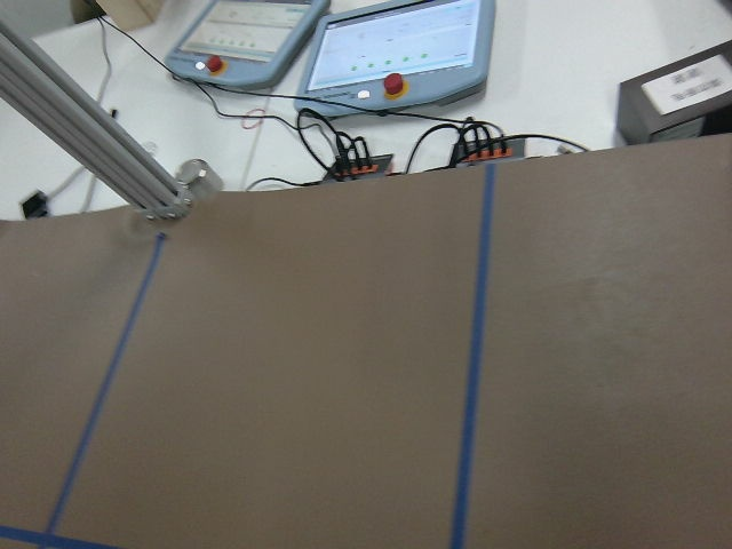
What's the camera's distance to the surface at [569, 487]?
About 39.2 centimetres.
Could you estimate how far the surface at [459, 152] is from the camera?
About 63.8 centimetres.
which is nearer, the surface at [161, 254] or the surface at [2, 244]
The surface at [161, 254].
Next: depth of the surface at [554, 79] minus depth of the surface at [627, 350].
About 27.4 centimetres.
